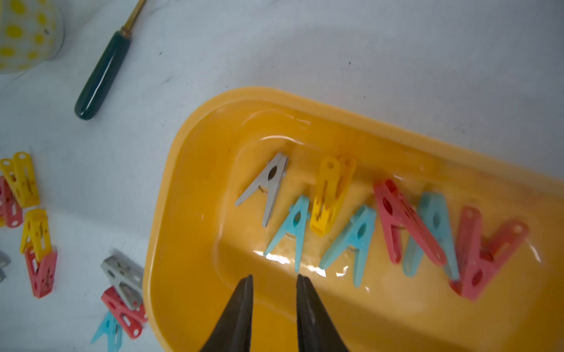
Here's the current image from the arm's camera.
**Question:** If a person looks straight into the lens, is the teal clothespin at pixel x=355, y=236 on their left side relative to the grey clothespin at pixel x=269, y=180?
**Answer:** yes

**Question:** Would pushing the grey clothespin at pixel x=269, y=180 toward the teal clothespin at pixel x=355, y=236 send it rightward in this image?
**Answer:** yes

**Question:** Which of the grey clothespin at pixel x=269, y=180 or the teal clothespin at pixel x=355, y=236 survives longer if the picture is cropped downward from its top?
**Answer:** the teal clothespin

